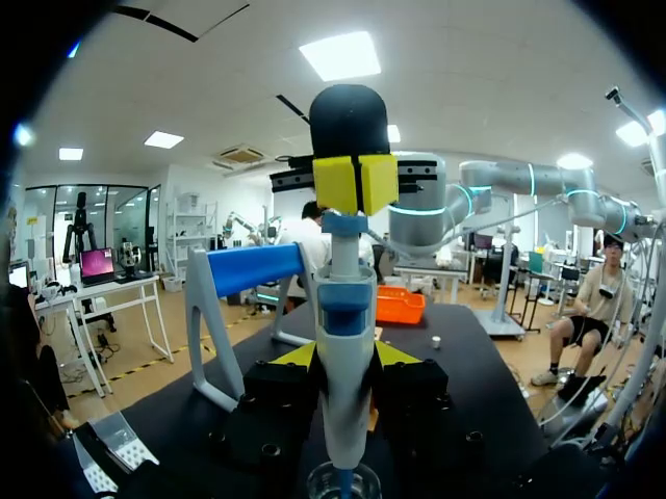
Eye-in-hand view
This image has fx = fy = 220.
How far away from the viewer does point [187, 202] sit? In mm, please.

about 3669 mm

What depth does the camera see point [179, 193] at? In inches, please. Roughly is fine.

about 141 in

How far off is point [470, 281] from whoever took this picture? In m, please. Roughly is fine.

about 4.58 m

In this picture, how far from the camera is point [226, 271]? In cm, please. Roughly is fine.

about 30 cm

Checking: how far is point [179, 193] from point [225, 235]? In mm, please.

about 2206 mm

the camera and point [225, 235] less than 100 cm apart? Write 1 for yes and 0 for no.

0

